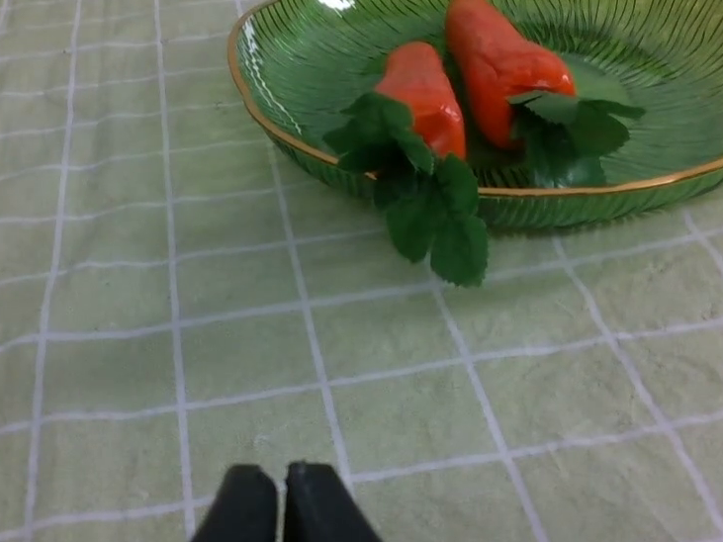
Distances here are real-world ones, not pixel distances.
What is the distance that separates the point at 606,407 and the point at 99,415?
0.159 meters

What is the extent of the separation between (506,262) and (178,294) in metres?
0.121

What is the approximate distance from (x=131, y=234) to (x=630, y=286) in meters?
0.189

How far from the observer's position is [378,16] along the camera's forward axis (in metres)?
0.453

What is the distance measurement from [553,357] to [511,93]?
115mm

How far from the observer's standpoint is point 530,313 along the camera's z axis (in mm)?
314

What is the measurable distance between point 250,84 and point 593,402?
0.191 meters

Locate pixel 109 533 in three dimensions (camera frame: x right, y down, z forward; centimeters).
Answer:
(-7.2, 7.6, 24.8)

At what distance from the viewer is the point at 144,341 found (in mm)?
307

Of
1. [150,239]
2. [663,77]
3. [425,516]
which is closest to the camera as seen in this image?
[425,516]

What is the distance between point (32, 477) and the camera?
26.3 centimetres

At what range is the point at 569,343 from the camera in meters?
0.303

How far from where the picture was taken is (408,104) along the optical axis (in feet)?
1.072

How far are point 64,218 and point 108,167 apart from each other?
3.8 centimetres

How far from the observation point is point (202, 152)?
0.399m

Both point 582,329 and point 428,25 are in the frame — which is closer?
point 582,329

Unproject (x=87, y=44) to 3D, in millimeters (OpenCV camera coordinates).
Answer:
(-151, -125, 486)

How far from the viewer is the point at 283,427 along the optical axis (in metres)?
0.277

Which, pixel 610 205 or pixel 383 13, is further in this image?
pixel 383 13

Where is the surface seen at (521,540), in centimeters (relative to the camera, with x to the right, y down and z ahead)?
(4.3, 7.3, 24.7)

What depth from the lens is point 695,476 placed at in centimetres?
26.3

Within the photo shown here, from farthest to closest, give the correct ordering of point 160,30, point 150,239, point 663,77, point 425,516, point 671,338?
point 160,30, point 663,77, point 150,239, point 671,338, point 425,516

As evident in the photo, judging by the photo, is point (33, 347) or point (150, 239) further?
point (150, 239)
